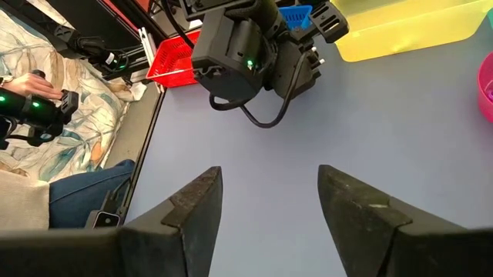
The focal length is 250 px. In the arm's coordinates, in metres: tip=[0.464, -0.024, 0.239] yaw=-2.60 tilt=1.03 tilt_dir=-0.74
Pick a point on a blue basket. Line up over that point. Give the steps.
Blue basket: pixel (295, 14)
Going straight down, the gripper lands at: (345, 257)
Error right in the image ≈ 0.008 m, ignoring height (the point only appears left of the landing spot because of the viewpoint)
Error up in the image ≈ 0.387 m
Image right, in the arm's axes = (cos(yaw), sin(yaw)) = (cos(-2.60), sin(-2.60)) = (-0.857, -0.516)
Image up, in the arm's axes = (-sin(yaw), cos(yaw)) = (0.516, -0.857)
Move = error right × image right + error up × image up = 0.008 × (-0.857, -0.516) + 0.387 × (0.516, -0.857) = (0.193, -0.336) m
Goal = tip + move = (0.464, -0.024) + (0.193, -0.336) = (0.657, -0.360) m
Distance to move = √(0.193² + (-0.336)²) = 0.387 m
Lined up before moving (within 0.02 m)? 0.387 ≥ 0.02, so no
